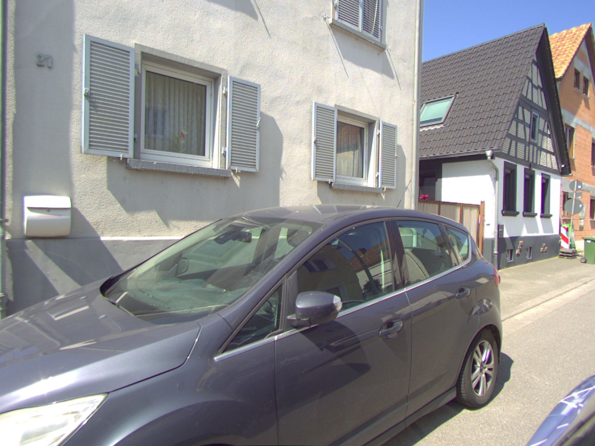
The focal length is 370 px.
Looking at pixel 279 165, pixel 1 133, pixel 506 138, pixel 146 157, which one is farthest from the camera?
pixel 506 138

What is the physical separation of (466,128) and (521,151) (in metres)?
2.12

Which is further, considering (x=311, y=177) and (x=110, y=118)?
(x=311, y=177)

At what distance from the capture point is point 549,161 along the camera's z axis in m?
14.1

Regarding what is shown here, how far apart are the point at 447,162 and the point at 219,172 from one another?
360 inches

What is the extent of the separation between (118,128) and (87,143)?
354 mm

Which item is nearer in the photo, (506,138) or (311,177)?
(311,177)

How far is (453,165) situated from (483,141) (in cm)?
141

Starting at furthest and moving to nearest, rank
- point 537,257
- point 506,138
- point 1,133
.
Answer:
point 537,257 > point 506,138 > point 1,133

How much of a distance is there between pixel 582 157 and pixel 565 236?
570cm

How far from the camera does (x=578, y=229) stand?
18509mm

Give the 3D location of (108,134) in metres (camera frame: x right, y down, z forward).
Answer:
(-2.03, -0.91, 3.82)

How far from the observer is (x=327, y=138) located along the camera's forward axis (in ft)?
19.7

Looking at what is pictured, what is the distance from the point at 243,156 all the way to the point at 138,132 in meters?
1.38

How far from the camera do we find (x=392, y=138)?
712cm

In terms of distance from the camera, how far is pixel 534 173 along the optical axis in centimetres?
1327

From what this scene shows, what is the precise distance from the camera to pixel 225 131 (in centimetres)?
484

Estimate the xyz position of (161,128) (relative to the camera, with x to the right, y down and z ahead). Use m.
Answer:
(-1.77, -1.18, 4.70)

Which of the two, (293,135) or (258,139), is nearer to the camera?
(258,139)

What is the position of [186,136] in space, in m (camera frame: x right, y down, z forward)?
(-1.51, -1.13, 4.91)

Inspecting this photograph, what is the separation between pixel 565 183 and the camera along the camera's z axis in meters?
17.0

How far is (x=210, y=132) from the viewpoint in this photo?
4.90 m

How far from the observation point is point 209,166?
492 cm
